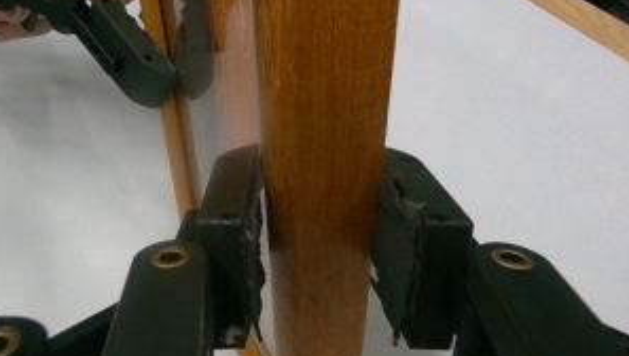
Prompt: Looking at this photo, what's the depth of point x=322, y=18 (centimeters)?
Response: Somewhere near 6.9 cm.

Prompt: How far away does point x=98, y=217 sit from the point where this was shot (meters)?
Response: About 0.230 m from the camera.

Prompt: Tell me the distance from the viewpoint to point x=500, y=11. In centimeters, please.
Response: It's about 40.5 cm away.

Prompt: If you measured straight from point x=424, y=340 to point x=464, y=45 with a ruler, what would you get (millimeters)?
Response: They're about 328 mm apart.

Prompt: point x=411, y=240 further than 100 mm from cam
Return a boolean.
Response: False

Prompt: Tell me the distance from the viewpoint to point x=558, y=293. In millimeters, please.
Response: Approximately 65 mm.

